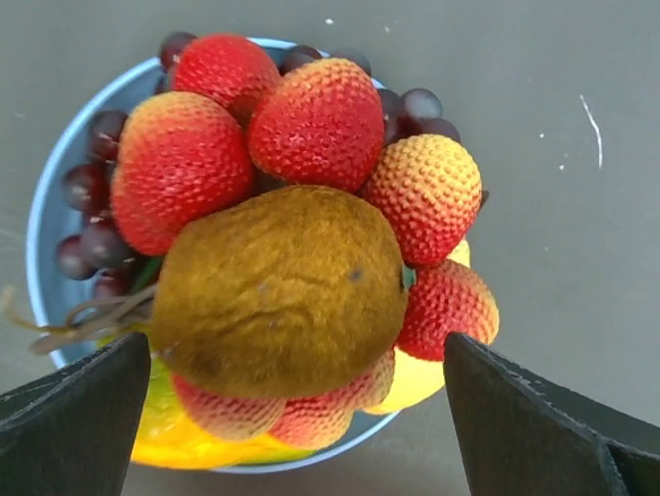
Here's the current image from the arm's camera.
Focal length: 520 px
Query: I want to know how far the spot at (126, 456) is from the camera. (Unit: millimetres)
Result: That's 125 mm.
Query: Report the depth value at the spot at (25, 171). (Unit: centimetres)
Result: The depth is 24.0 cm.
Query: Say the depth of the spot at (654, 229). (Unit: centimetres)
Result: 30.8 cm, roughly.
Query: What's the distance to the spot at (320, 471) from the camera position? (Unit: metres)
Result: The depth is 0.275 m.
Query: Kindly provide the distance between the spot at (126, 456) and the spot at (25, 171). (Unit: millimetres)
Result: 173 mm
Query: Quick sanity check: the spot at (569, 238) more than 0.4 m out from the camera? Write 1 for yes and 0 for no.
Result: 0
